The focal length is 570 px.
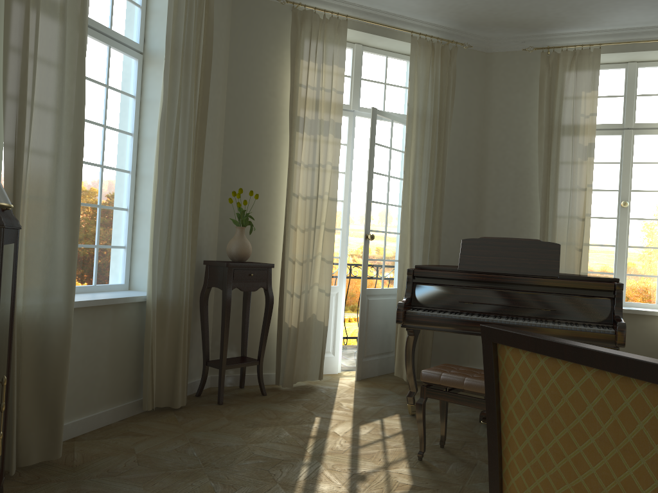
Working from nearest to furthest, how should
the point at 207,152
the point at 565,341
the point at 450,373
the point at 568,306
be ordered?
the point at 565,341 < the point at 450,373 < the point at 568,306 < the point at 207,152

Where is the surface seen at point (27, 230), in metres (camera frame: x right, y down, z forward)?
(-1.60, -0.08, 3.02)

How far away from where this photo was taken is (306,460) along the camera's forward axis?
3406 millimetres

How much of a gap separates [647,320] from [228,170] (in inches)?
167

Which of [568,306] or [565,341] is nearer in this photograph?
[565,341]

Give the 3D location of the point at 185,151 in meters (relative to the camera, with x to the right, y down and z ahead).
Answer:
(-1.06, -0.70, 4.19)

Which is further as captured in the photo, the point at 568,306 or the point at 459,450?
the point at 568,306

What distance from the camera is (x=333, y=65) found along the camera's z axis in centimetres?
523

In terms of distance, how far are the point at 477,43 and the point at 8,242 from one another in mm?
5282

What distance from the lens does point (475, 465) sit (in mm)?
3495

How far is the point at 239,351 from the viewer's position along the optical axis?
5.11 metres

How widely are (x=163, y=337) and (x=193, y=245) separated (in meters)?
0.73

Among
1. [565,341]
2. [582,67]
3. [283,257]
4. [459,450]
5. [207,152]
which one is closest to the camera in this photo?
[565,341]

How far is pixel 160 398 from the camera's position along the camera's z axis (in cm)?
419

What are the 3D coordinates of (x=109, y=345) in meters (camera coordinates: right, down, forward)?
(-1.48, 0.67, 3.84)

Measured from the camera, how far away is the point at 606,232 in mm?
5971

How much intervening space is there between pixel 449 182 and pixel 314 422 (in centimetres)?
300

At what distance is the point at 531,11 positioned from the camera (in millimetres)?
5312

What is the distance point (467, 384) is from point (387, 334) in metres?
2.63

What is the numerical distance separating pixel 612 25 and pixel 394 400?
4.15m

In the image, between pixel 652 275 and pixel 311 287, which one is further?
pixel 652 275

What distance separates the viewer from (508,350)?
1.49 meters

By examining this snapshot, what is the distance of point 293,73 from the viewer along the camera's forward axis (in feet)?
16.6
